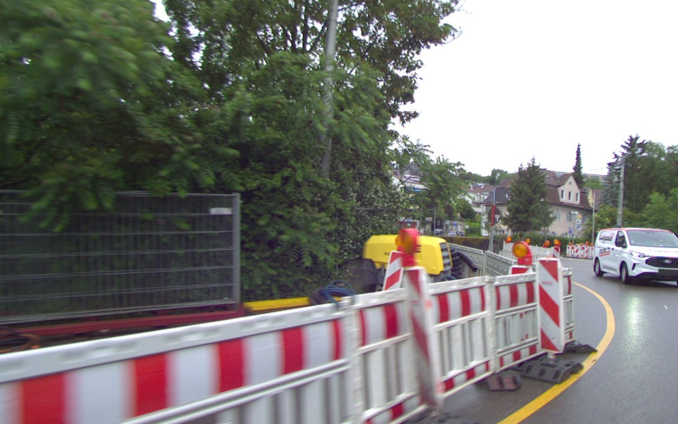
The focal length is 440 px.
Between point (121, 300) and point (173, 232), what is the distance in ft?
4.97

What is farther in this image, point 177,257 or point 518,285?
point 177,257

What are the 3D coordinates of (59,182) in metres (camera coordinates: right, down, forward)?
(-3.97, -0.39, 6.62)

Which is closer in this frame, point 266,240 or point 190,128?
point 190,128

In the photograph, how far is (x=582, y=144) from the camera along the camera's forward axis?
7468cm

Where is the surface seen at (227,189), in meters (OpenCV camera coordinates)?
(-2.08, -0.40, 8.49)

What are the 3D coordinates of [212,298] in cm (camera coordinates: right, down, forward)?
(-219, 146, 784)

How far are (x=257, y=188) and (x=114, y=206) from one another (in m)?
2.56

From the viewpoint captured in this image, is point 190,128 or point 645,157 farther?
point 645,157

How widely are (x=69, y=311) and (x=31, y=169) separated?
2236 millimetres

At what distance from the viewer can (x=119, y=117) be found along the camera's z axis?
22.4 feet

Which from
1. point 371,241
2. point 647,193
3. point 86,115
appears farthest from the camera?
point 647,193

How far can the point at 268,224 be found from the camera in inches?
345

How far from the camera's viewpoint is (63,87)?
5.15m

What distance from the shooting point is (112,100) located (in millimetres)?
5624

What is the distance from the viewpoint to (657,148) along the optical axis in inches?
2810

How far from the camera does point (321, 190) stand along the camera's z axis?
9692mm

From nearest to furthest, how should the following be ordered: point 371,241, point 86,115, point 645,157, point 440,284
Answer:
point 86,115 < point 440,284 < point 371,241 < point 645,157

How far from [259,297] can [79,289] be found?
2959 mm

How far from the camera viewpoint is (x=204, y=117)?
334 inches

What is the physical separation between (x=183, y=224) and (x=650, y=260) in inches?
561

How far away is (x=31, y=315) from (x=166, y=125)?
3330 millimetres

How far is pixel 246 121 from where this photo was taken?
807cm
